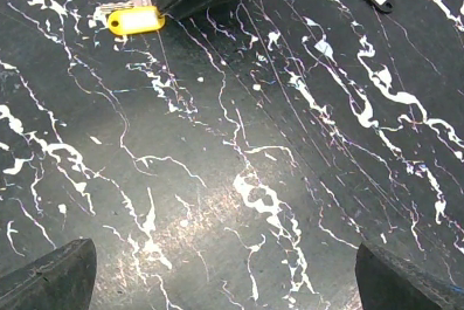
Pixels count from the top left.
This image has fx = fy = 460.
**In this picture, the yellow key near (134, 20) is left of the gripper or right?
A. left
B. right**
A

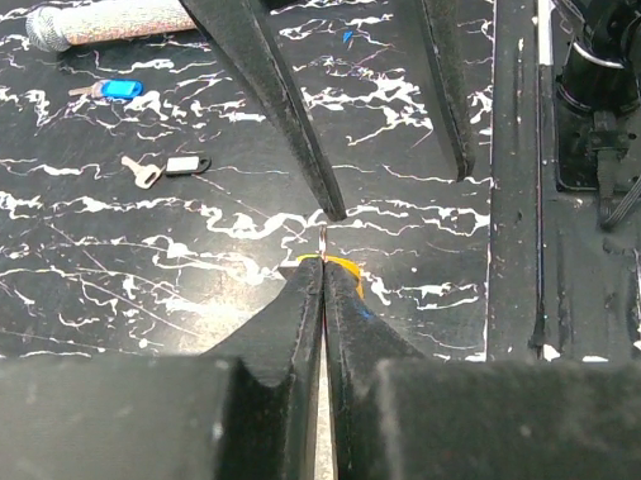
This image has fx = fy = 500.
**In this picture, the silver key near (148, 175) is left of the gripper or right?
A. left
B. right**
A

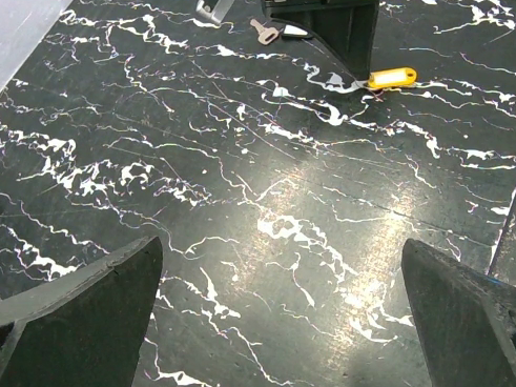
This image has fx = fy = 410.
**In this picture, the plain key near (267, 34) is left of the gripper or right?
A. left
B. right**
A

